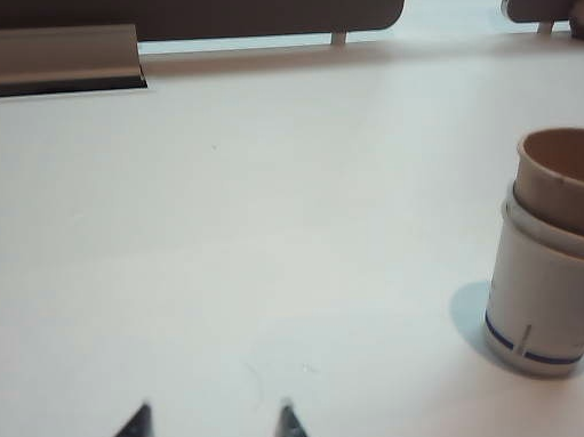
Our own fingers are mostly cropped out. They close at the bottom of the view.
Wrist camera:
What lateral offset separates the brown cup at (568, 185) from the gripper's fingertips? Probably 13.8 cm to the right.
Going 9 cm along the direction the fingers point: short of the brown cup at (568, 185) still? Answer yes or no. Yes
